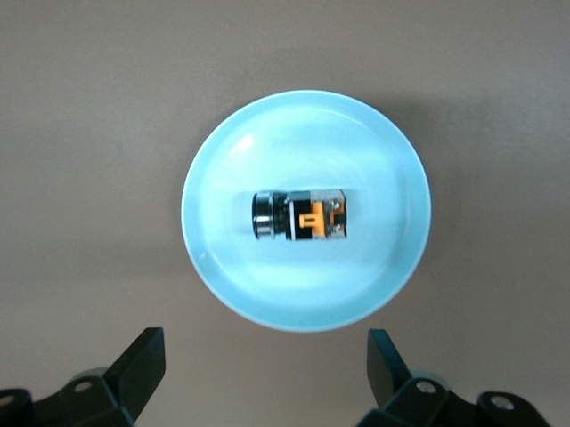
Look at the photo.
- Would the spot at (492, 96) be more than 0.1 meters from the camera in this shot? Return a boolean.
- true
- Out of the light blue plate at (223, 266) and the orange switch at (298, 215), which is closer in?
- the orange switch
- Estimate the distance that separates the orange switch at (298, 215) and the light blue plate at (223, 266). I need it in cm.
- 8.2 centimeters
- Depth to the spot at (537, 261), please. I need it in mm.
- 282 millimeters
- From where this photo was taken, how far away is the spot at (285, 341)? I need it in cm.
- 30.5 centimeters
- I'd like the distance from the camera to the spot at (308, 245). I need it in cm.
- 27.6 centimeters
